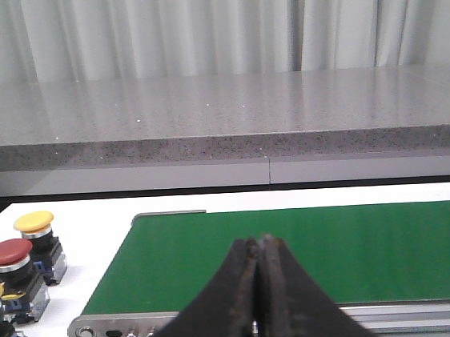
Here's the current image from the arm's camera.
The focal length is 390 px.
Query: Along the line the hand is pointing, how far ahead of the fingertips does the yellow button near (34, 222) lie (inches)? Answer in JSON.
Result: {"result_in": 10.8}
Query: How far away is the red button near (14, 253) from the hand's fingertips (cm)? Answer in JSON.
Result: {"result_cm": 32.6}
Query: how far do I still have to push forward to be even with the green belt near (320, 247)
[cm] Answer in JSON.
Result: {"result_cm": 20.9}
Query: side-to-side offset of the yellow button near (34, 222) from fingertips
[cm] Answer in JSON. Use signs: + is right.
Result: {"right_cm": -22.5}
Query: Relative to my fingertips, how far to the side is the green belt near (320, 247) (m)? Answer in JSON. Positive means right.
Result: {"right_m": 0.060}
